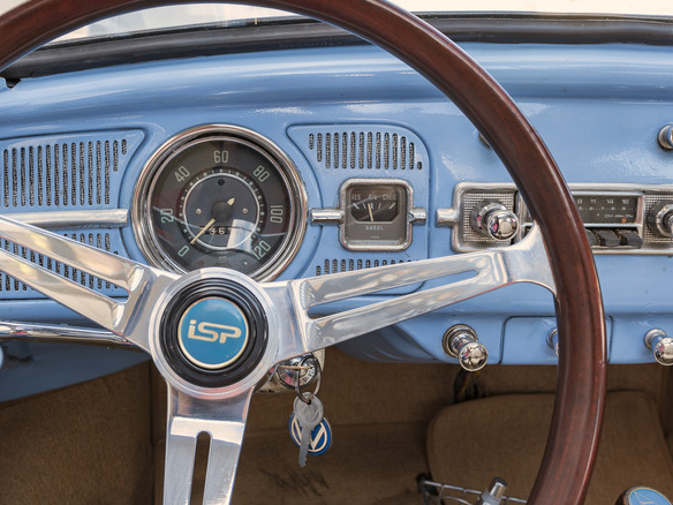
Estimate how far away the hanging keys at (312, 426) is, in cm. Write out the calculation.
Edge pixels: (298, 396), (317, 455)
Actual size ~ 4.1 cm
Apparent size = sqrt((317 - 298)**2 + (455 - 396)**2) = 62 px
Focal length ~ 1100 px
Distance = focal length * actual size / apparent size = 1100 * 4.1 / 62 = 72.7 cm
